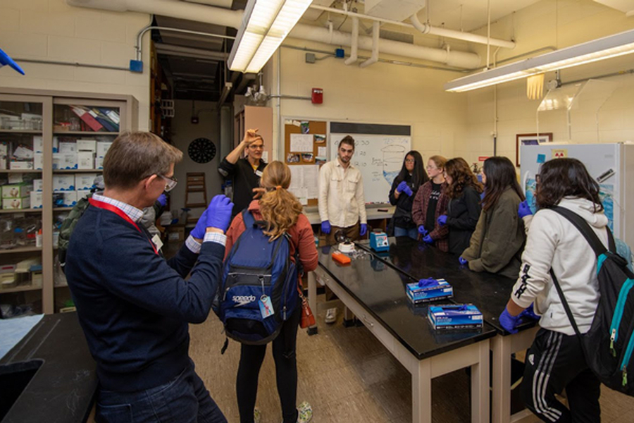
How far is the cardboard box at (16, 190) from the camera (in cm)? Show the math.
Opposite edges: (1, 192), (31, 189)
Physical size ≈ 25.6 cm
Size in the image = √((31 - 1)² + (192 - 189)²) = 30 px
Focal length ≈ 380 px
Depth = focal length · physical size / size in the image = 380 · 25.6 / 30 = 324.3 cm
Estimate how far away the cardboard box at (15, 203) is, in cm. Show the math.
Opposite edges: (1, 204), (30, 202)
Physical size ≈ 24.1 cm
Size in the image = √((30 - 1)² + (204 - 202)²) = 29 px
Depth = focal length · physical size / size in the image = 380 · 24.1 / 29 = 315.8 cm
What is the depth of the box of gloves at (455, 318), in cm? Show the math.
Opposite edges: (427, 317), (483, 315)
Physical size ≈ 24.9 cm
Size in the image = √((483 - 427)² + (317 - 315)²) = 56 px
Depth = focal length · physical size / size in the image = 380 · 24.9 / 56 = 169.0 cm
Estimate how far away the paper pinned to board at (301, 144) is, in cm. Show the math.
Opposite edges: (289, 143), (313, 143)
Physical size ≈ 28.0 cm
Size in the image = 313 - 289 = 24 px
Depth = focal length · physical size / size in the image = 380 · 28.0 / 24 = 443.3 cm
